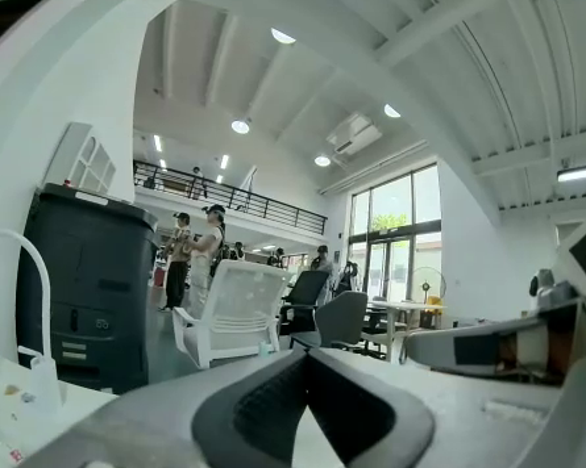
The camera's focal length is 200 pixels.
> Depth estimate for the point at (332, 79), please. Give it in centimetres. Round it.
374
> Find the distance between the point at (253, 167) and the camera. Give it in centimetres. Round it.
628
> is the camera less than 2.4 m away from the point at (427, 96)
Yes
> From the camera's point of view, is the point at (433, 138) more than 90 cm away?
Yes
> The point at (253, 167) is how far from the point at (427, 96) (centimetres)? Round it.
560
